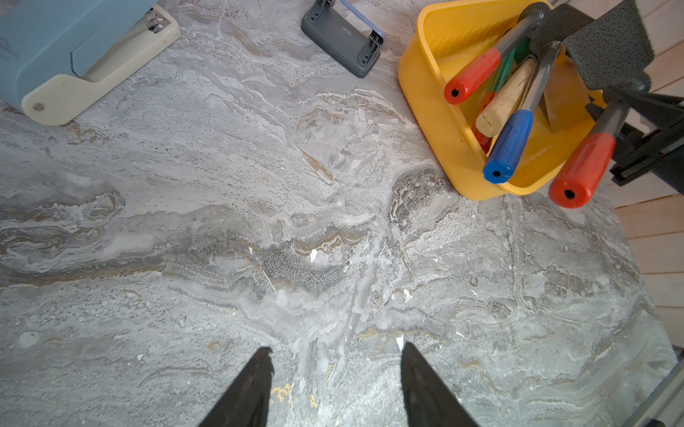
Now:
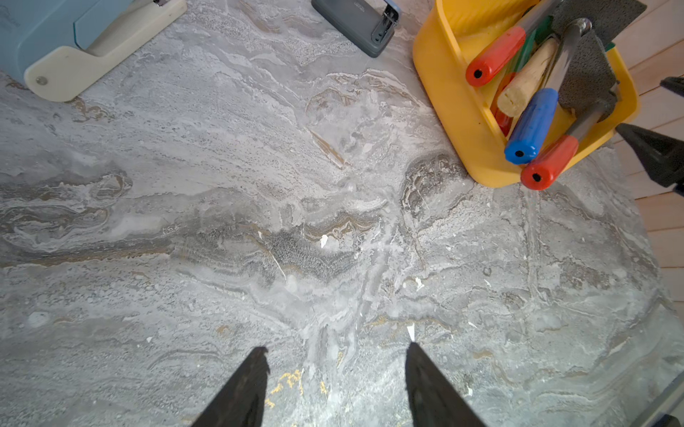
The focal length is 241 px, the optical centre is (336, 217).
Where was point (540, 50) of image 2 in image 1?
[519, 70]
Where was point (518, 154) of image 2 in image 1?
[496, 174]
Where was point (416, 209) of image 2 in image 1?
[403, 222]
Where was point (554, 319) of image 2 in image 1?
[540, 326]
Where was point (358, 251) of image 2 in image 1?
[347, 264]
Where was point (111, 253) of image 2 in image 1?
[103, 272]
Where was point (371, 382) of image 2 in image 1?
[360, 394]
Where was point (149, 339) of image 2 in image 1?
[139, 357]
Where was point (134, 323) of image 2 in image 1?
[124, 341]
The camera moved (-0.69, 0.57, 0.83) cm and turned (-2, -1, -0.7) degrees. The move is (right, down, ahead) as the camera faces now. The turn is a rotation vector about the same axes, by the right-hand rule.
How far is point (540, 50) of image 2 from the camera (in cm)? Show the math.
Same point in image 1: (519, 70)
Lens distortion: small, but non-square pixels can throw off triangulation
Depth by eye ≈ 32.7 cm
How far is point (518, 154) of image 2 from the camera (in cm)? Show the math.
Same point in image 1: (496, 174)
Lens distortion: small
Without the rotation = (496, 174) rotated by (2, 1, 0.7) degrees = (504, 167)
Shift in x = 504 - 518 = -14 px
Pixels from centre = 504 - 336 = 168 px
Depth = (focal length * move right - pixels from centre * move ahead) / shift = (241 * (-0.69) - 168 * 0.83) / (-14) = (-166.29 - 139.44) / (-14) = -305.73 / (-14) = 21.8 cm
